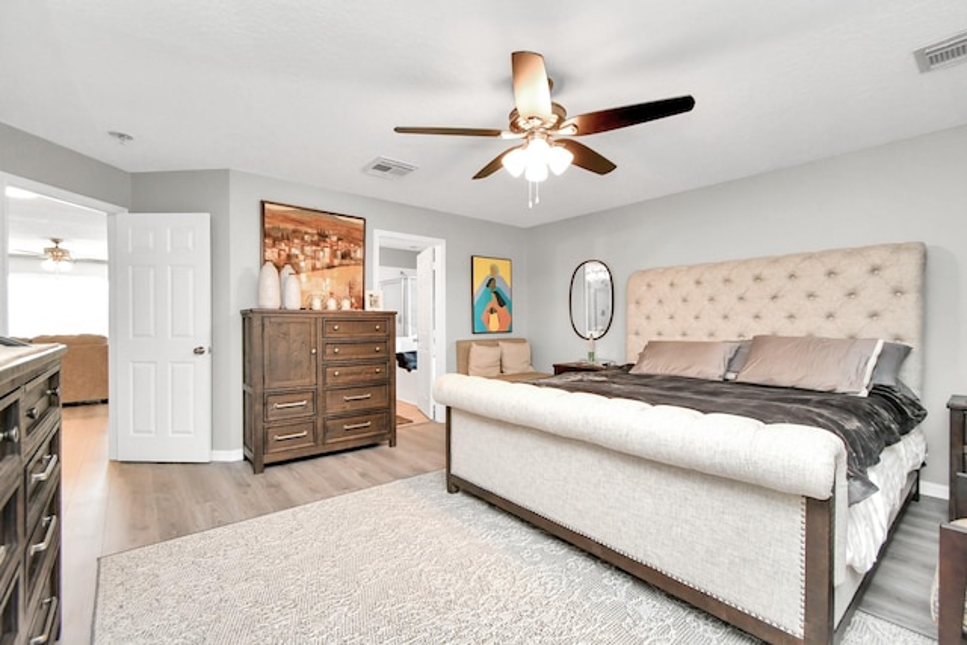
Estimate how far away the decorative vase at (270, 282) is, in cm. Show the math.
Endpoints: (269, 261), (269, 309)
Physical size ≈ 38.1 cm
Size in pixels = 309 - 261 = 48 px
Focal length ≈ 440 px
Distance = focal length × physical size / size in pixels = 440 × 38.1 / 48 = 349.2 cm
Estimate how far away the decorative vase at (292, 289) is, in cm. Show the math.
Endpoints: (292, 272), (293, 310)
Physical size ≈ 30.7 cm
Size in pixels = √((293 - 292)² + (310 - 272)²) = 38 px
Distance = focal length × physical size / size in pixels = 440 × 30.7 / 38 = 355.5 cm
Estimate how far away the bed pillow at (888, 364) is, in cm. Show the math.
Endpoints: (898, 342), (883, 386)
Physical size ≈ 28.3 cm
Size in pixels = √((898 - 883)² + (386 - 342)²) = 46 px
Distance = focal length × physical size / size in pixels = 440 × 28.3 / 46 = 270.7 cm
